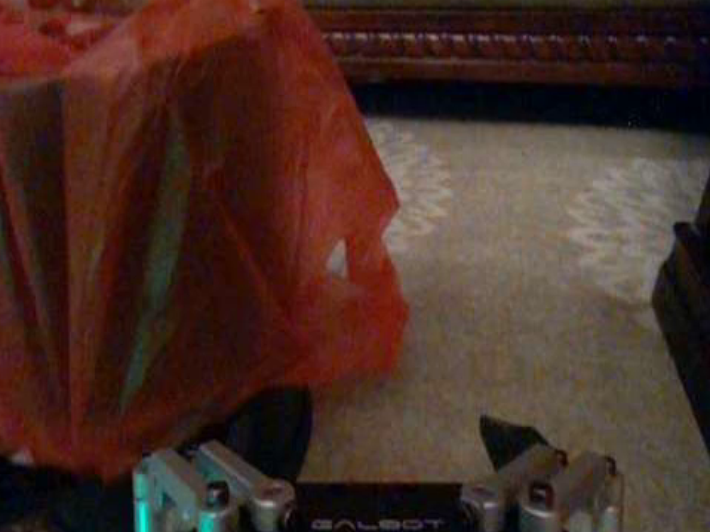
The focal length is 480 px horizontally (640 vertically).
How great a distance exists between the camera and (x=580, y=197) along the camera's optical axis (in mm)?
693

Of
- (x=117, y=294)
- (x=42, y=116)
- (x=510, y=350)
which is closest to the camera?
(x=42, y=116)

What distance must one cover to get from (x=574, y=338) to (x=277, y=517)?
0.435 m

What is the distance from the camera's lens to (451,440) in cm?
41.6

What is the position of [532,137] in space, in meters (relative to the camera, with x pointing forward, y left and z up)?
(0.845, -0.308, 0.168)

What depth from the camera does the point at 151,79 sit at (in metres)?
0.221

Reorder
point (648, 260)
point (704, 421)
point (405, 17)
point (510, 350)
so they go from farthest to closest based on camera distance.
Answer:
1. point (405, 17)
2. point (648, 260)
3. point (510, 350)
4. point (704, 421)

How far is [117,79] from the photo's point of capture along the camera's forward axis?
21.4cm

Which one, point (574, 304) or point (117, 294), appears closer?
point (117, 294)

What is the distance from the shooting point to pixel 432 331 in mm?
511

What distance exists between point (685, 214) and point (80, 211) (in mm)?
715

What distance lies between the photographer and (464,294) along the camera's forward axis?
0.554 m

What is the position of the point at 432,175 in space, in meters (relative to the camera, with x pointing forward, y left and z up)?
(0.755, -0.119, 0.106)

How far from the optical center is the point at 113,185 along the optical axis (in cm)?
22.6

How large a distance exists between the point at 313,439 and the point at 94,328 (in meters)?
0.218

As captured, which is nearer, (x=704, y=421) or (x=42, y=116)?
(x=42, y=116)

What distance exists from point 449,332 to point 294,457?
20.5 centimetres

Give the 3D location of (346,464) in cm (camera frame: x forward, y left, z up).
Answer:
(40.2, 0.8, -12.5)

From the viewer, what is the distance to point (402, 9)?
0.795m

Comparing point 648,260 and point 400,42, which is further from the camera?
point 400,42

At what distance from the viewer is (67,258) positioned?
0.785ft

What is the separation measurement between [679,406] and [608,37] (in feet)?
1.582

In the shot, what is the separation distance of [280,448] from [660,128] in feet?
2.677
